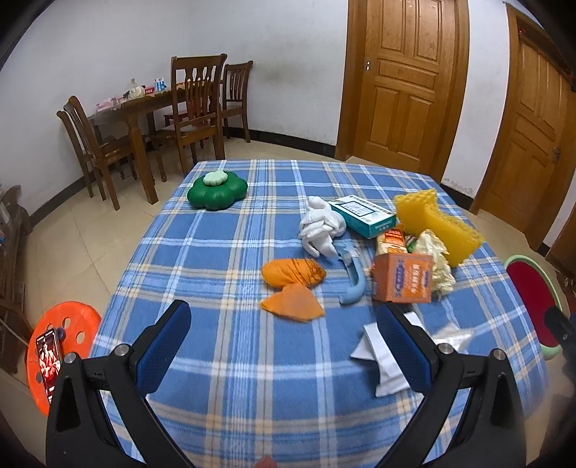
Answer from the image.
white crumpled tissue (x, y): (322, 227)
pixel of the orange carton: (402, 277)
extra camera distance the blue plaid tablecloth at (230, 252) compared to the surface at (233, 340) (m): 0.08
